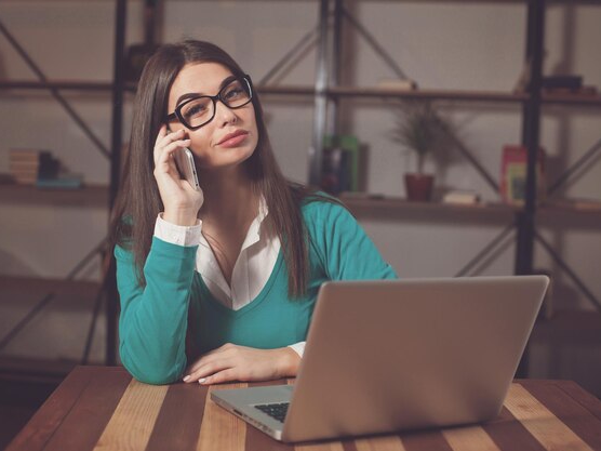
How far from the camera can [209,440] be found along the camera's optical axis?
3.42 feet

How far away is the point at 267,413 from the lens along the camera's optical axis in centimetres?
113

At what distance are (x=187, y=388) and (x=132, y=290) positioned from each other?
0.33 meters

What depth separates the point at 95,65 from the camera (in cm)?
400

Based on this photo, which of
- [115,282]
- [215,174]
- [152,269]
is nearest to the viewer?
[152,269]

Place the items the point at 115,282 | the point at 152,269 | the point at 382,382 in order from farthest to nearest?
the point at 115,282, the point at 152,269, the point at 382,382

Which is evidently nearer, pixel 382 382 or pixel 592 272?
pixel 382 382

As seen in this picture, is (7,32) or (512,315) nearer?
(512,315)

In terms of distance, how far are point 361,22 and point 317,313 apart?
3057 mm

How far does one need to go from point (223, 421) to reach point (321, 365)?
0.22m

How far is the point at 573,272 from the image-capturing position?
3.79 metres

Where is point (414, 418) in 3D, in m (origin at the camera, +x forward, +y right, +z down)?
(1.09, 0.15, 0.26)

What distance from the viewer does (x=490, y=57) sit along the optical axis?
3.75m

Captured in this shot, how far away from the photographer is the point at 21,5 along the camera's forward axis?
4018 mm

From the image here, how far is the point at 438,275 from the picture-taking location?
12.7 feet

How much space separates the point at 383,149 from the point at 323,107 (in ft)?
1.50

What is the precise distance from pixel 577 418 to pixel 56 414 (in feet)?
2.47

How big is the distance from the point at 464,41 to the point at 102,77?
1750mm

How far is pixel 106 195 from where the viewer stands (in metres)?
4.05

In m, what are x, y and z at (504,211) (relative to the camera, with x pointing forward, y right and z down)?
(3.62, 0.91, -0.06)

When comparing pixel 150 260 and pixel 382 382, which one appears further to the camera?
pixel 150 260

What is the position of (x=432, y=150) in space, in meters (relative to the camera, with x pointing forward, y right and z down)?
(3.79, 0.62, -0.35)

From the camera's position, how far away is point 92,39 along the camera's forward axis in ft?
13.1
